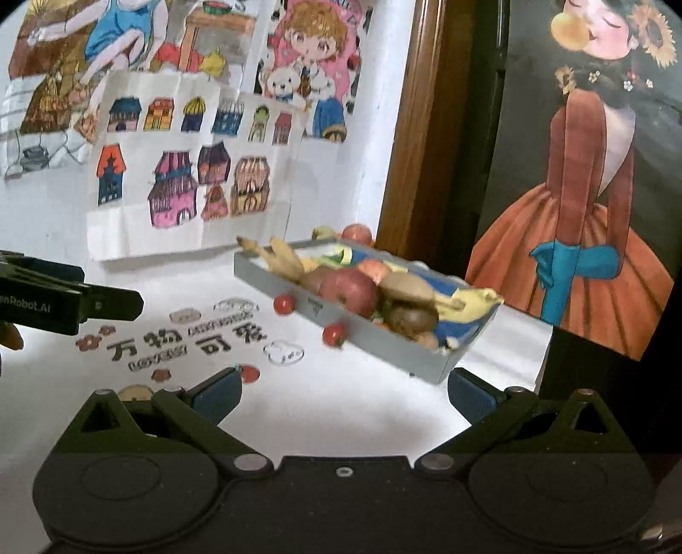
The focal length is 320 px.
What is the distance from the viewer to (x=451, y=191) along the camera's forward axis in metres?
0.809

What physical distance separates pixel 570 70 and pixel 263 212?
843 mm

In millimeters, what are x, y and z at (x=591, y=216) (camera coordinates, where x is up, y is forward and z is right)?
(192, 596, 612)

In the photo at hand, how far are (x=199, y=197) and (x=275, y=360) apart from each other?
0.284m

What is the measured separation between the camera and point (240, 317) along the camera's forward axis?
0.366m

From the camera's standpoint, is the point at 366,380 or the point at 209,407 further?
the point at 366,380

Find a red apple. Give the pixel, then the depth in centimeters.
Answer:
(348,290), 35.4 centimeters

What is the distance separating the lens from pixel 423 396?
0.935ft

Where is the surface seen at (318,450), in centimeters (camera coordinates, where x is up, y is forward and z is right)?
(-11.4, 21.2, -1.9)

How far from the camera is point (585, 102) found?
1.689 feet

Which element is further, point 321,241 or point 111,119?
point 321,241

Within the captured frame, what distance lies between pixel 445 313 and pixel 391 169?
14.86 inches

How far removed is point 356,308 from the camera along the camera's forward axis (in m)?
0.351

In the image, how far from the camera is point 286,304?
38.7 centimetres

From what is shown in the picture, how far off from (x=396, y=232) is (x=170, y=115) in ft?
1.722

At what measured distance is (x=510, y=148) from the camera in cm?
68.1

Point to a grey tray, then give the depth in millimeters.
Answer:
[384, 341], 320 millimeters

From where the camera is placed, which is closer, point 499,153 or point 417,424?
point 417,424

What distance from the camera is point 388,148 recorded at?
2.197ft
